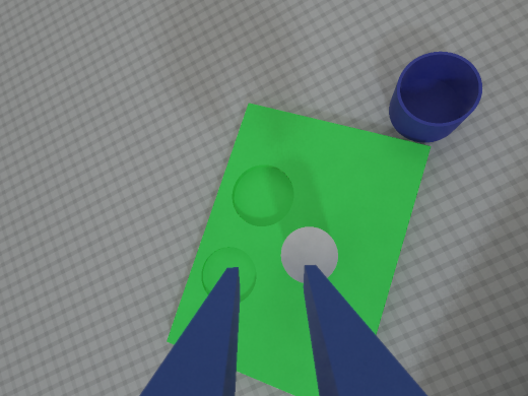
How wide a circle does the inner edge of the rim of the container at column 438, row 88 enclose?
4.6 centimeters
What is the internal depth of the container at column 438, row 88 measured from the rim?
2.7 centimeters
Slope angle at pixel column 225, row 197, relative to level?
0°
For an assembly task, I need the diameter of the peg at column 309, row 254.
3.1 centimeters
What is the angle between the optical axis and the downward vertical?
15°
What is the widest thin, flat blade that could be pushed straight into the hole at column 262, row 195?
4.5 centimeters
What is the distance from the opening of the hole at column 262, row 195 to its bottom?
0.6 centimeters
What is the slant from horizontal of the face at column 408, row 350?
0°
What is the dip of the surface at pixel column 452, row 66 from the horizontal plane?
89°
